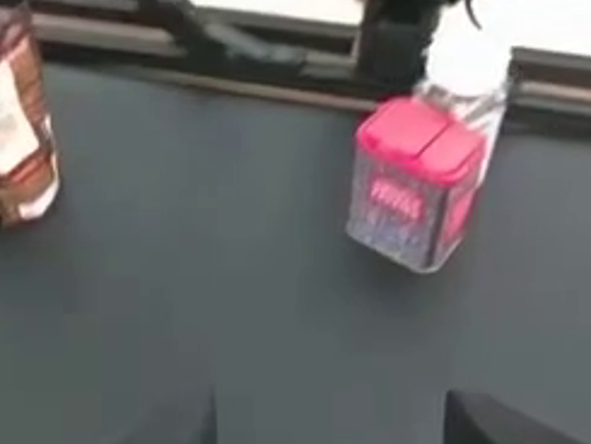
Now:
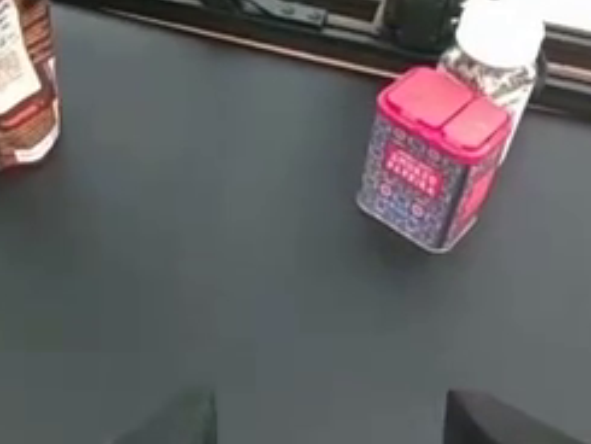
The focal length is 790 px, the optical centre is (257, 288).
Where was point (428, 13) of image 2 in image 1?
[400, 46]
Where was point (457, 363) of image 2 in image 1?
[453, 371]
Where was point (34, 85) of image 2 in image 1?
[33, 144]
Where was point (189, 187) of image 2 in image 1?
[186, 228]
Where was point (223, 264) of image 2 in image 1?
[223, 299]
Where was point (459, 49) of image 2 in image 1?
[430, 81]
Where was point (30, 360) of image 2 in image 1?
[47, 404]
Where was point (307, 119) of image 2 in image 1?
[294, 154]
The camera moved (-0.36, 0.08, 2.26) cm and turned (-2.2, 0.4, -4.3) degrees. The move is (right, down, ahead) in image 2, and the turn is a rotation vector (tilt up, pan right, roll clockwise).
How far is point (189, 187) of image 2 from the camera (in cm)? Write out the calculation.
Same point in image 1: (186, 228)
Lens distortion: small
Without the rotation = (186, 228) rotated by (2.2, -0.4, 4.3) degrees = (186, 192)
Shift in y = 192 − 187 = 5 px, too small to triangulate
Depth ≈ 48.8 cm
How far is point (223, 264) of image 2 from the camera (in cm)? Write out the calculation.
Same point in image 1: (223, 299)
Lens distortion: small
Without the rotation = (223, 299) rotated by (2.2, -0.4, 4.3) degrees = (218, 266)
Shift in x = 218 − 223 = -5 px, too small to triangulate
Depth ≈ 45.2 cm
